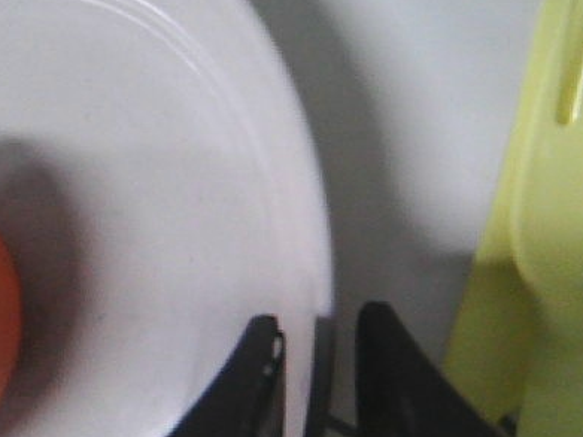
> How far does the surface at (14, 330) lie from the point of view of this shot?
approximately 16.2 centimeters
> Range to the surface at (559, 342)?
approximately 12.5 centimeters
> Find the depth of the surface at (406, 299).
approximately 14.7 centimeters
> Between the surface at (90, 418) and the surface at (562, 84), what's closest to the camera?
the surface at (562, 84)
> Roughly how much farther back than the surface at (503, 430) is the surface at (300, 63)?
approximately 3.1 centimeters
